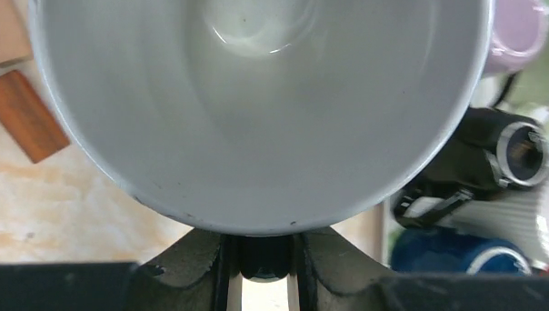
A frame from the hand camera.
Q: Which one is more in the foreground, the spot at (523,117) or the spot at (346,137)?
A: The spot at (346,137).
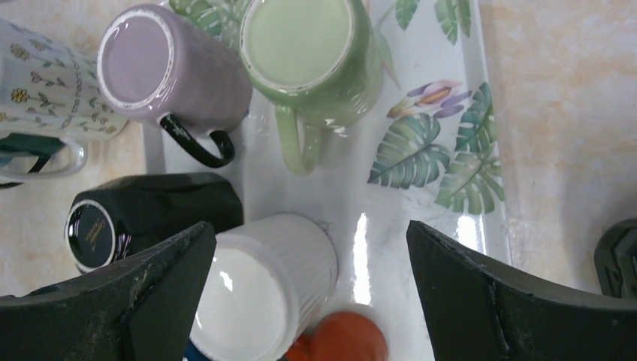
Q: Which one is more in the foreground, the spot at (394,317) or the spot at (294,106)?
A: The spot at (294,106).
